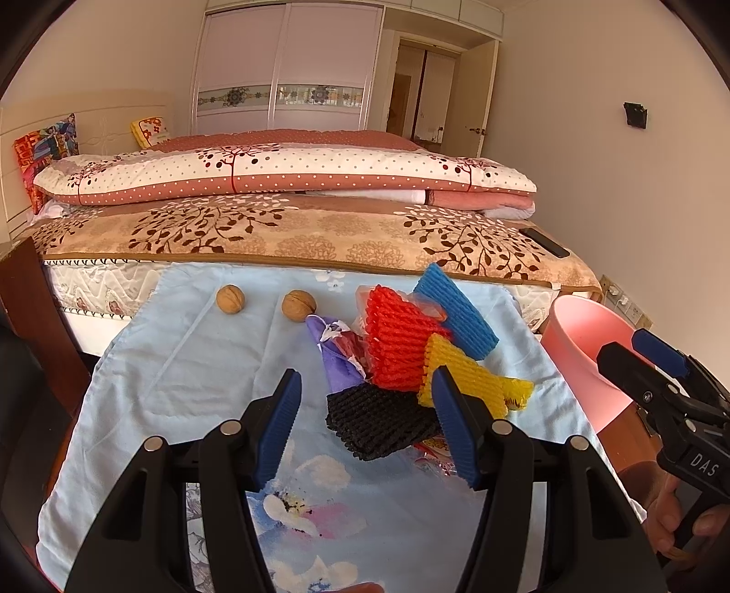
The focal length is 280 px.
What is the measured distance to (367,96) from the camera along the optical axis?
81.78 inches

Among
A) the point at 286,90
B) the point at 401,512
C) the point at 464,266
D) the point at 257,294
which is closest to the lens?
the point at 401,512

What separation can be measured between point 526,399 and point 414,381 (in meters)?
0.128

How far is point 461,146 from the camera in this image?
2.617 m

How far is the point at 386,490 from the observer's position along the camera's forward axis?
0.558ft

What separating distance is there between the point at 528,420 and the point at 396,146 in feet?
4.714

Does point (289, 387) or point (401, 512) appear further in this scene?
point (401, 512)

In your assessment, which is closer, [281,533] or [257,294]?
[281,533]

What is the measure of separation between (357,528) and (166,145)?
1.863 m

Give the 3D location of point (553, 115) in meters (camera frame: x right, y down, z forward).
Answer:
(1.330, -1.316, 1.325)

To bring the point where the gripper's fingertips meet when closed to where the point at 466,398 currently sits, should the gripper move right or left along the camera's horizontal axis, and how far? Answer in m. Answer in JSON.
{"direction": "right", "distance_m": 0.036}

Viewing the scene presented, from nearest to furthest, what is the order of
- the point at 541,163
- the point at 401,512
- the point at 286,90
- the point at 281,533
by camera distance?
the point at 281,533, the point at 401,512, the point at 541,163, the point at 286,90

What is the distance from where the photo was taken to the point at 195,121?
198.7 cm

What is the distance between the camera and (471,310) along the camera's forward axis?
0.719 ft

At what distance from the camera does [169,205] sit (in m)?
0.560

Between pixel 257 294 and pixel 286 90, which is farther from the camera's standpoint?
pixel 286 90

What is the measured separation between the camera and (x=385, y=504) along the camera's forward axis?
16.1cm

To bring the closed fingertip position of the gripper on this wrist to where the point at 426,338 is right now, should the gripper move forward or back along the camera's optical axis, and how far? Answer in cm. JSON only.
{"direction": "forward", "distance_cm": 6.6}

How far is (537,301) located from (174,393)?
72.0cm

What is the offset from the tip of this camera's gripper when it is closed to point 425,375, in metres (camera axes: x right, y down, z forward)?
(0.038, 0.013, 0.040)

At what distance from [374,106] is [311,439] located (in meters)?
3.150

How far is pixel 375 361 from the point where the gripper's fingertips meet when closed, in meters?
0.037

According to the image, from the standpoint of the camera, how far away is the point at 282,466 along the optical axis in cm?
17.5

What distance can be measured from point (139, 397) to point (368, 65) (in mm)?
2821

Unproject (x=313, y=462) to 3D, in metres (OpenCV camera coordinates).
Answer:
(-0.039, 0.121, 0.183)

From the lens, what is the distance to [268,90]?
6.374 feet

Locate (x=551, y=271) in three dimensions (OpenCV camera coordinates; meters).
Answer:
(0.438, -0.069, 0.556)
